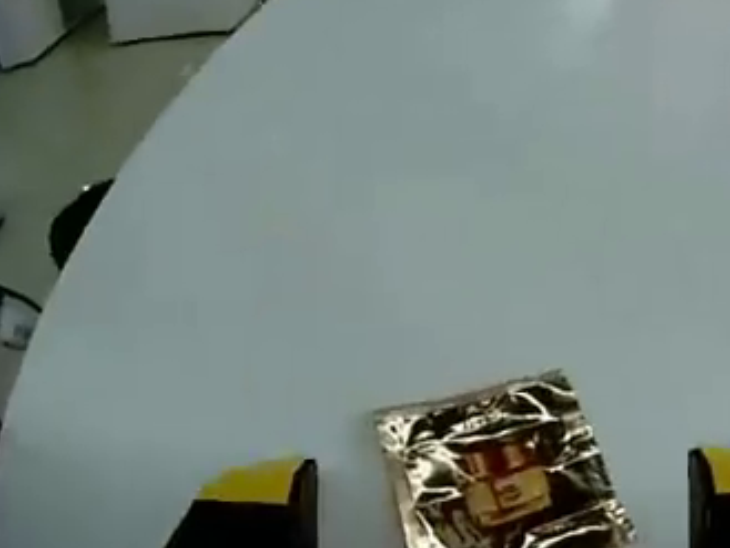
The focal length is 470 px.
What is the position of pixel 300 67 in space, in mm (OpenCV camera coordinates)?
(-47, -129, 281)

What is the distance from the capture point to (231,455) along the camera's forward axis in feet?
0.44

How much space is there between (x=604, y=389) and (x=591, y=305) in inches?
1.40

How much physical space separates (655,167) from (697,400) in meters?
0.14

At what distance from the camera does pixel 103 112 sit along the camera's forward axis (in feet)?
5.58

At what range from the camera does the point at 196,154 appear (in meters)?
0.23

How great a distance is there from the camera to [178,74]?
6.061 ft

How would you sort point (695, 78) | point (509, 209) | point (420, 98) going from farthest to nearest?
point (695, 78)
point (420, 98)
point (509, 209)

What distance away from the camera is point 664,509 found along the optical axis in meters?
0.11

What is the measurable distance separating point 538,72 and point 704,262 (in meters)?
0.17

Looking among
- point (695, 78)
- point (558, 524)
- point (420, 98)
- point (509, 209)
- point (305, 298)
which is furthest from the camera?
point (695, 78)

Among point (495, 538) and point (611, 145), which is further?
point (611, 145)

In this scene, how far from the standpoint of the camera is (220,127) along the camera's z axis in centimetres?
24.1

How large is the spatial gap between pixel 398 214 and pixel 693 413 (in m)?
0.14

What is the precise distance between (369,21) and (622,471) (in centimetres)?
34.5

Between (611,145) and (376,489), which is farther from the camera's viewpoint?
(611,145)

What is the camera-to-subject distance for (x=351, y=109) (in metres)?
0.24

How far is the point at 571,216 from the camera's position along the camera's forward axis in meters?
0.19

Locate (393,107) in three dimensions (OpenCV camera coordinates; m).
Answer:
(0.013, -0.090, 0.246)

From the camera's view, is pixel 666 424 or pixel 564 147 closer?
pixel 666 424

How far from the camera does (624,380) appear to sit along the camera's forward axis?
139 mm

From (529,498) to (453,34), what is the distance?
0.31 meters

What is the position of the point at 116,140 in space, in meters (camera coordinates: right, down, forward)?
(-0.978, -0.464, 1.558)
